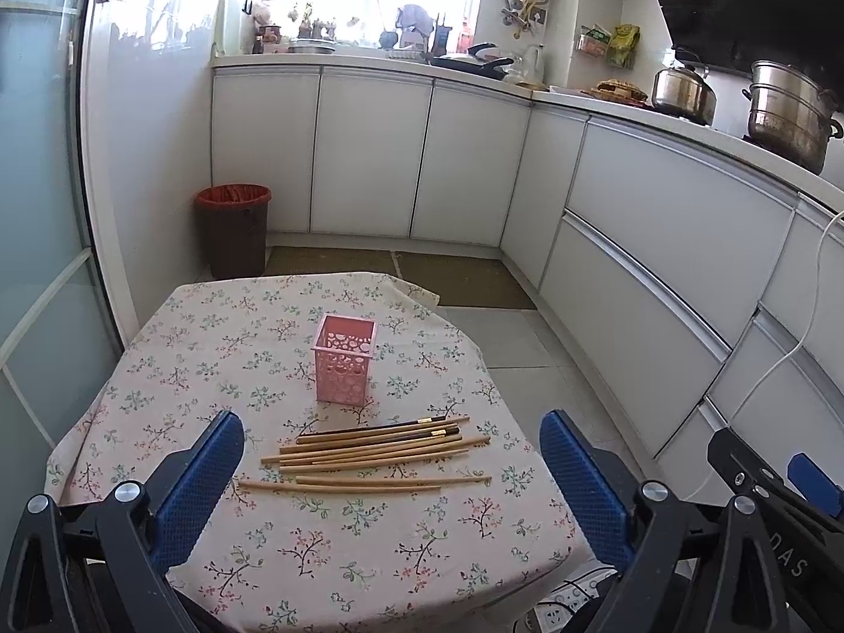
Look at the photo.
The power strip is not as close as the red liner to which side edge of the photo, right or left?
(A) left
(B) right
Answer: A
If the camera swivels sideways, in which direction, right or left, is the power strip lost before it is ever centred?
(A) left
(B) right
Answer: A
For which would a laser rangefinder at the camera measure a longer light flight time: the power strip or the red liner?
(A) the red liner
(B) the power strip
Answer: A
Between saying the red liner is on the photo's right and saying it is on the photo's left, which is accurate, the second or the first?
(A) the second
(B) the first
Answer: A
